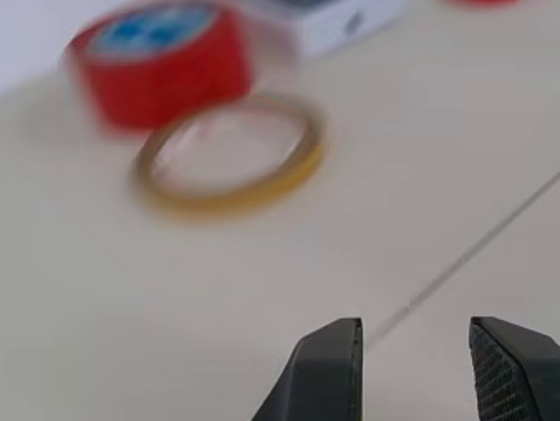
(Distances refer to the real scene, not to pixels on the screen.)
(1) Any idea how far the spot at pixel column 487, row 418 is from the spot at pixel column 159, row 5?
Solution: It comes to 472 mm.
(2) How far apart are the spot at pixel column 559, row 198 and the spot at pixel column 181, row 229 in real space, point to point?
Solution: Just about 185 mm.
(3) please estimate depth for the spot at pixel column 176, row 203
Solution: About 357 mm.
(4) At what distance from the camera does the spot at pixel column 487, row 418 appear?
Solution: About 82 mm.
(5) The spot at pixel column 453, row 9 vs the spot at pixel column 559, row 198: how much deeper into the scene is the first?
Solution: 185 mm behind.
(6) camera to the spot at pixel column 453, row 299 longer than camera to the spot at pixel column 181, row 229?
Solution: Nope.
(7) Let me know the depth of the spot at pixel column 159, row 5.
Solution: About 505 mm from the camera.
